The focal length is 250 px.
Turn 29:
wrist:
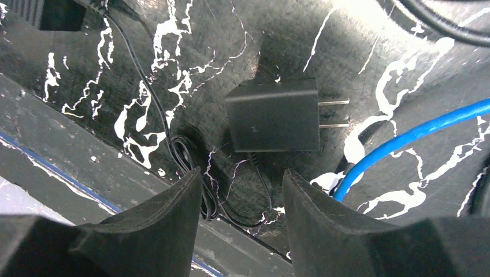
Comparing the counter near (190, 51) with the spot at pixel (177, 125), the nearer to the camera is the counter near (190, 51).
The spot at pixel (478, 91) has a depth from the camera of 12.5 centimeters.
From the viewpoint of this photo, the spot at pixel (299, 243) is 9.9 centimeters away.
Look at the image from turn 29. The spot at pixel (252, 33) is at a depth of 14.1 centimeters.
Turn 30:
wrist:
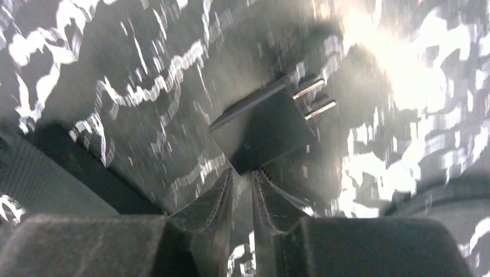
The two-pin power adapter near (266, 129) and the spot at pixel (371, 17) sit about 8.0 centimeters from each other.
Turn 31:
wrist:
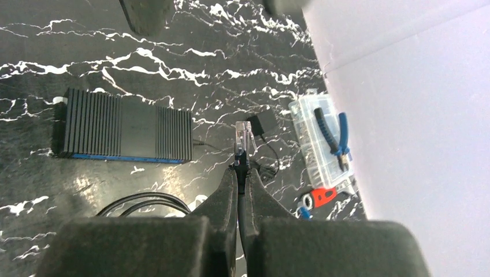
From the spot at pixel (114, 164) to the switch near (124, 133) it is 3.9 centimeters.
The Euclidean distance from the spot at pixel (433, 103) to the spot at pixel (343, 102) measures 20.6 centimeters.
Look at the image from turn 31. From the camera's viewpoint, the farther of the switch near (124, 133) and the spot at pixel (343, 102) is the spot at pixel (343, 102).
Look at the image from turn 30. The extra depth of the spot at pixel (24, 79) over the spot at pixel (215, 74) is 3.5 centimeters.
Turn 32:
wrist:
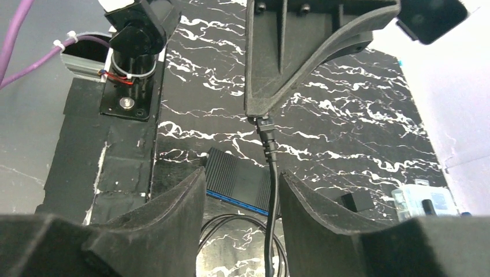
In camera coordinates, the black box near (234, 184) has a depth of 37.3 centimeters.
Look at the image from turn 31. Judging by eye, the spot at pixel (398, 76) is 59.5 centimeters from the camera.
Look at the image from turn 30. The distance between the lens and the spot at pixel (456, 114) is 12.9 centimeters.
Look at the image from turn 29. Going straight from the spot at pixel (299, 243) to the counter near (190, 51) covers 12.3 centimeters.
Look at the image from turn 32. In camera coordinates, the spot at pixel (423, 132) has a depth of 68.2 centimeters.
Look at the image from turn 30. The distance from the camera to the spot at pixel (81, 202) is 19.1 centimeters.
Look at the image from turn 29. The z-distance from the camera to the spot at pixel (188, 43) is 15.2 centimeters.
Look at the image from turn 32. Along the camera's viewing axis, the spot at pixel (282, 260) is 37.7 centimeters out.
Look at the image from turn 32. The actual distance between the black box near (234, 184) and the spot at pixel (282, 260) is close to 13.6 centimeters.
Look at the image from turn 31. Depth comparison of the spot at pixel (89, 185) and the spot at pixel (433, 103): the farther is the spot at pixel (433, 103).
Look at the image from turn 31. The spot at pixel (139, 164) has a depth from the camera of 29.8 centimeters.
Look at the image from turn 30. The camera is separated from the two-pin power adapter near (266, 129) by 15.4 centimeters.
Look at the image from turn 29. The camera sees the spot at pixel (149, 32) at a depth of 15.6 centimeters.
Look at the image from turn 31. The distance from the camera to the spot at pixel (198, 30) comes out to 41.5 centimeters.
